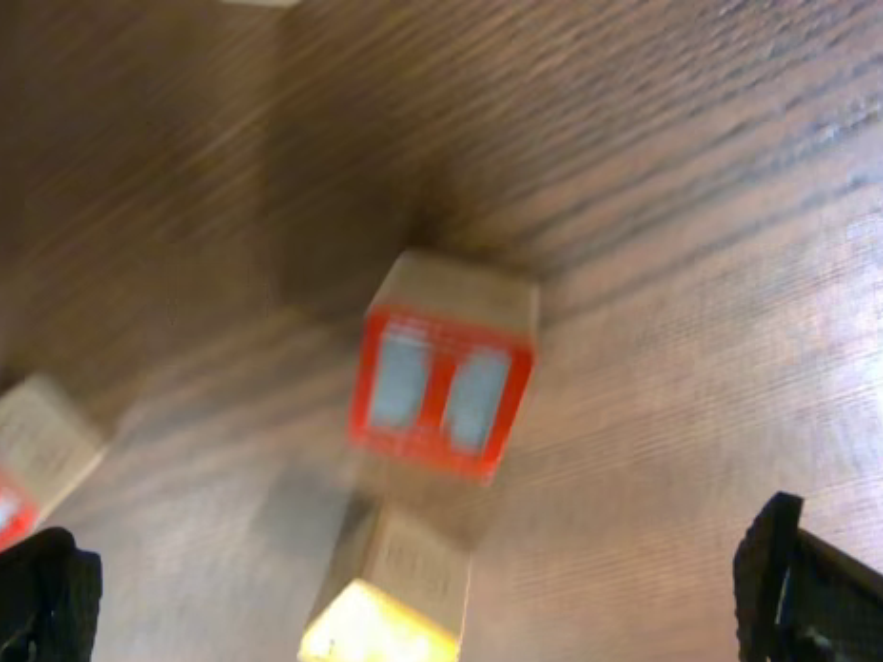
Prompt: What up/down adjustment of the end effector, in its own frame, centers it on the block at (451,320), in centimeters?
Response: up 3.1cm

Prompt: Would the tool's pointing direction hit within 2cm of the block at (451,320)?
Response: no

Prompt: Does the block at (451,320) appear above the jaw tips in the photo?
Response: yes

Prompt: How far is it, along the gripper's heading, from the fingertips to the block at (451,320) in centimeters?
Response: 2.5cm

